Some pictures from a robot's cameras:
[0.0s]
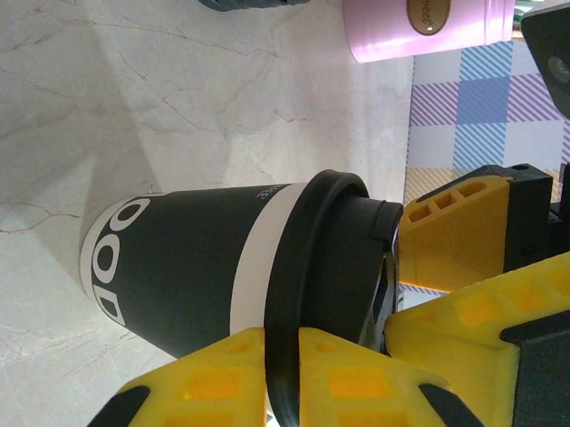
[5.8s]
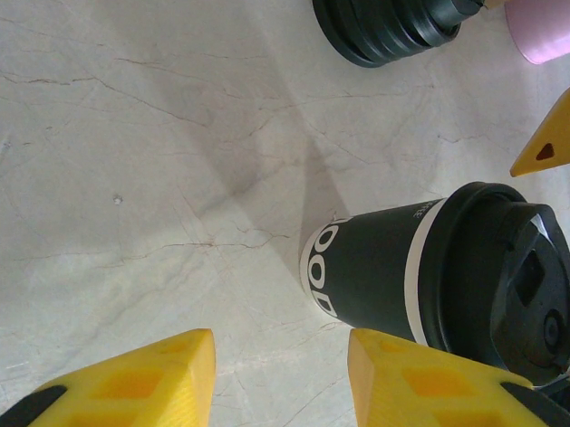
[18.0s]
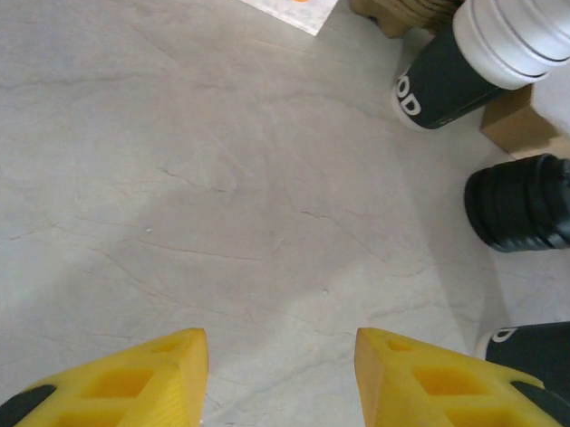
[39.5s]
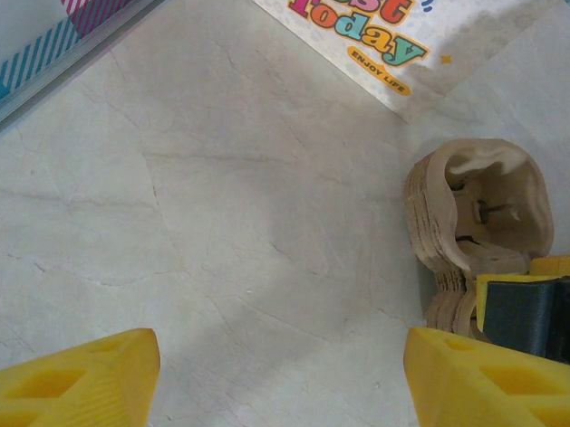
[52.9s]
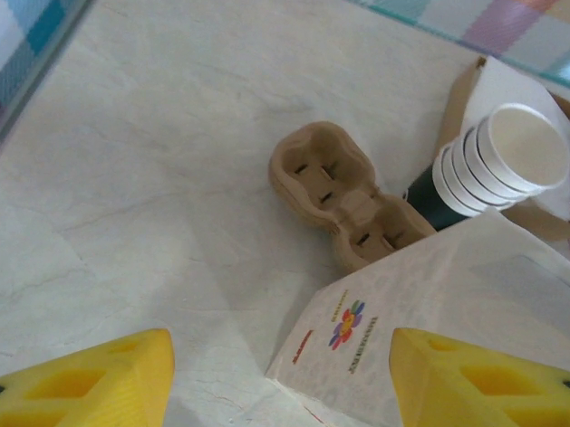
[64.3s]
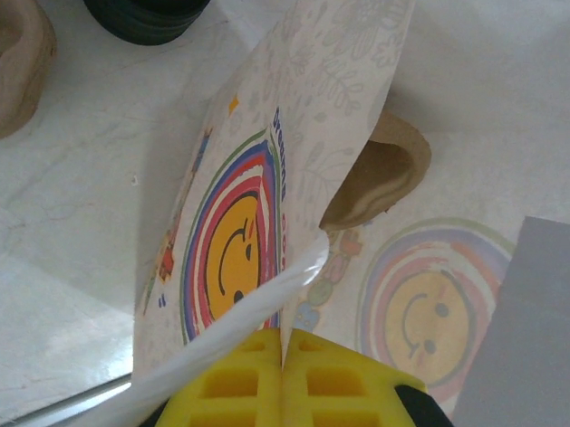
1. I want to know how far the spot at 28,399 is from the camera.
28.5 centimeters
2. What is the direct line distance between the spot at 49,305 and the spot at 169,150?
16.0 centimeters
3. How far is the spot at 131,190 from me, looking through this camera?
29.7 centimeters
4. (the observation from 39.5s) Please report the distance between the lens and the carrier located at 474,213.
32.5 centimeters
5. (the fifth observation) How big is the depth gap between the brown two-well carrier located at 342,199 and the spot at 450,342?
30.9 centimeters
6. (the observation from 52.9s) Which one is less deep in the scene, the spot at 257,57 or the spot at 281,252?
the spot at 281,252
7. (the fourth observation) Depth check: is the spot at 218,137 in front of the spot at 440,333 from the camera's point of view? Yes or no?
no
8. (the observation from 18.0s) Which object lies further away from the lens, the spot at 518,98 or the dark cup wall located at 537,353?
the spot at 518,98
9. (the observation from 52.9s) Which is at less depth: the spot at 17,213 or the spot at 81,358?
the spot at 81,358
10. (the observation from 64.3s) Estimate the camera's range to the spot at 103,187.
28.9 centimeters
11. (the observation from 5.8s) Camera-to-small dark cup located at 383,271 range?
15.7 centimeters
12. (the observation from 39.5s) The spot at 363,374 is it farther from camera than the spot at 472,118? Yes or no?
no
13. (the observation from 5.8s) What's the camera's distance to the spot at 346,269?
18.4 centimeters
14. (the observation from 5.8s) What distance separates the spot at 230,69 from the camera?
21.1 centimeters
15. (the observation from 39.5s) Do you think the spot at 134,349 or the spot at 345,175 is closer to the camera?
the spot at 134,349
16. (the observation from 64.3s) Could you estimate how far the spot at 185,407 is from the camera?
5.7 centimeters
